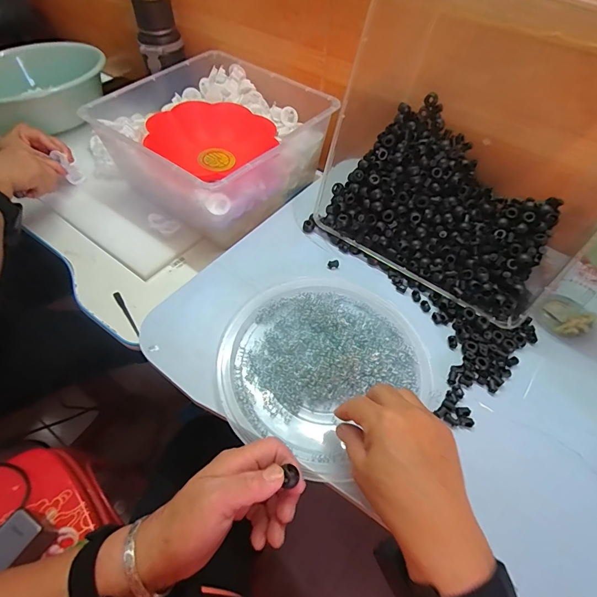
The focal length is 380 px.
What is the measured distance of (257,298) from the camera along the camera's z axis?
47.1cm

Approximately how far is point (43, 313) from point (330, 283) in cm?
54.7

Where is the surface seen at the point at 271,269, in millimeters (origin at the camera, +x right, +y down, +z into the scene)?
(-36, -39, 511)

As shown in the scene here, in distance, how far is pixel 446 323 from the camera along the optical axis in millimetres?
478

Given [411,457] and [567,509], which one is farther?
[567,509]

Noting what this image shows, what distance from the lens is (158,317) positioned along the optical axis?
0.455 metres

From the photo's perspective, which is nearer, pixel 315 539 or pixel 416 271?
pixel 416 271

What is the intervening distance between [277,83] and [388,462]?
648 millimetres

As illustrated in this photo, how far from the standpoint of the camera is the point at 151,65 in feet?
2.351

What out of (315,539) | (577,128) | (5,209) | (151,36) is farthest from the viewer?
(315,539)

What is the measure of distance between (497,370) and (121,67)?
1.166 meters

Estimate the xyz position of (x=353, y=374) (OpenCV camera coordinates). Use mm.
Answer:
(59, 83, 409)

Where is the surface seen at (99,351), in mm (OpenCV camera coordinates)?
(-404, 108, 766)

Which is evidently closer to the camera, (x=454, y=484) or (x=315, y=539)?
(x=454, y=484)

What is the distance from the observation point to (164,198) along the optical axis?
2.065 feet

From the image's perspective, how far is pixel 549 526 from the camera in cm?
36.5

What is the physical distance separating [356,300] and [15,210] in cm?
53.0

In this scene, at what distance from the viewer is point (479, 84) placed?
50.2 centimetres

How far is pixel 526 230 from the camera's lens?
0.488 metres

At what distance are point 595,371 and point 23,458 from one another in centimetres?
85.3

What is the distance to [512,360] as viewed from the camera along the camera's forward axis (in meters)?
0.449

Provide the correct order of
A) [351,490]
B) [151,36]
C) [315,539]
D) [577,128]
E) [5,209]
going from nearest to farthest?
[351,490] < [577,128] < [5,209] < [151,36] < [315,539]

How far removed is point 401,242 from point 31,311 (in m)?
0.648
